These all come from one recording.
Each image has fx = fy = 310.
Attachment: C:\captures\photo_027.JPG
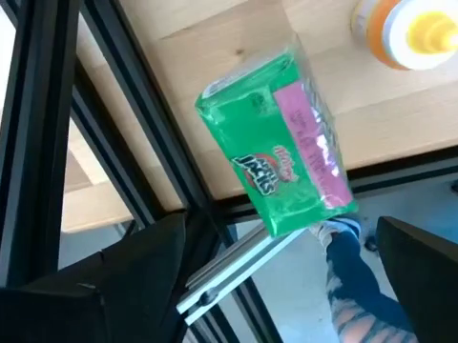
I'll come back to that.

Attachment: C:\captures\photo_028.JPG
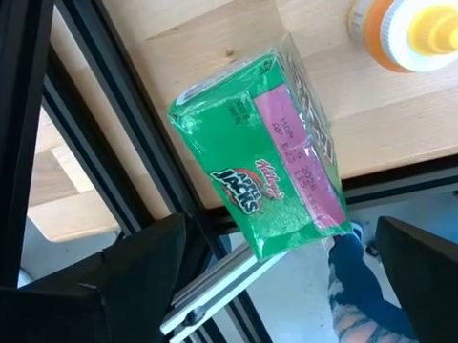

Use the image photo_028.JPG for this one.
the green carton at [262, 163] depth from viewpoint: 10.3 cm
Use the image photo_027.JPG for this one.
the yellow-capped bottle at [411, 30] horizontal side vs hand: Right
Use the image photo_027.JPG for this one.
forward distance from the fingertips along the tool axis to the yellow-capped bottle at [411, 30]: 2.9 cm
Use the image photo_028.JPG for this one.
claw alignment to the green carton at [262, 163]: 0.6 cm left, 2.4 cm up
